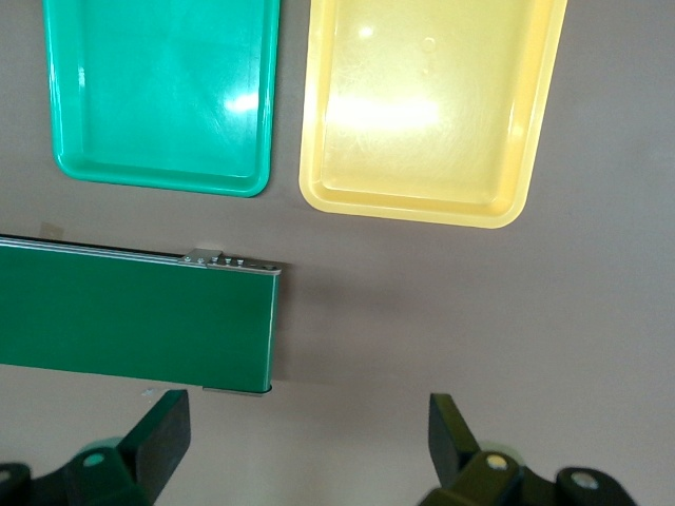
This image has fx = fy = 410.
If the photo were flipped vertically, which side would the green tray seen at 162,83 be on, left or right? Left.
For someone standing behind the camera and looking the same way, is the green tray seen at 162,83 to their left or right? Left.
